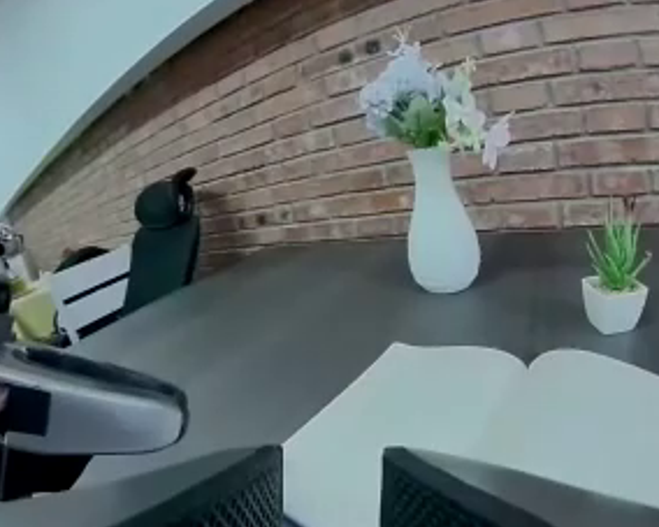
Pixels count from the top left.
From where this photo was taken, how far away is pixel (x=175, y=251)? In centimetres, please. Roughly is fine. Estimated at 95 cm.
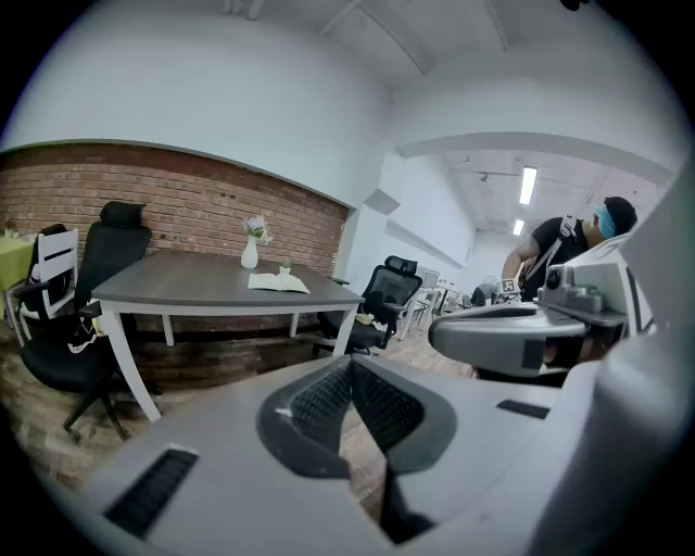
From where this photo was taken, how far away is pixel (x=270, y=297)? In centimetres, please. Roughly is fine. Estimated at 65 cm.
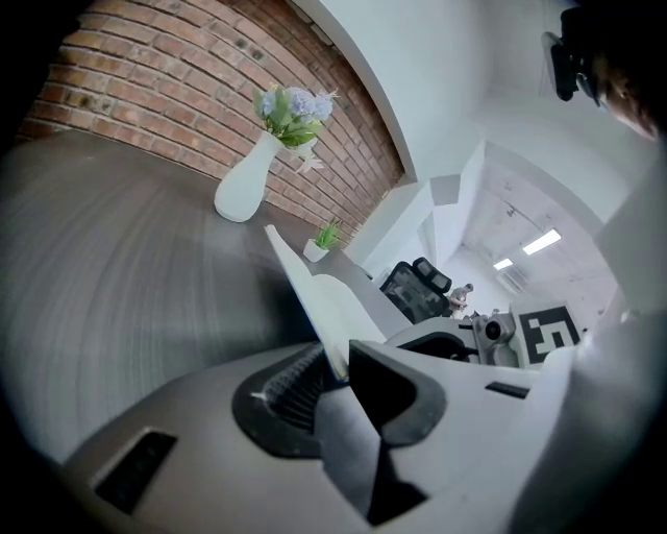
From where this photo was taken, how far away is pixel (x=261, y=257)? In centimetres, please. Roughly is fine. Estimated at 29 cm.
